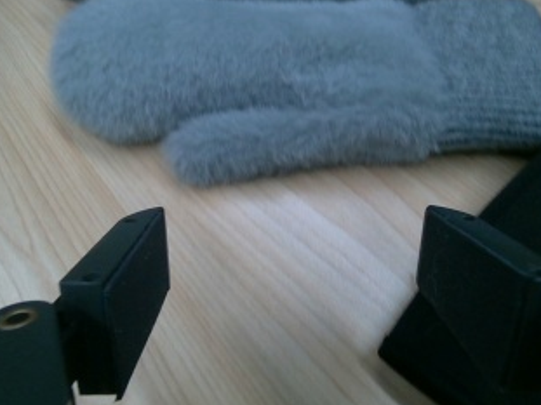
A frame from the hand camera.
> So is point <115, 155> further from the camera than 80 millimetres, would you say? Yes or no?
Yes
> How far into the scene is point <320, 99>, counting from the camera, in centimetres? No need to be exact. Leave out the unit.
16
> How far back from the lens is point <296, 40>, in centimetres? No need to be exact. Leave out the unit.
16
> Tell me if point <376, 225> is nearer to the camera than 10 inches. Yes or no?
Yes
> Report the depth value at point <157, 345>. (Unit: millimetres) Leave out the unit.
129
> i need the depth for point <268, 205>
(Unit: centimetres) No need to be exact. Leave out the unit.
16
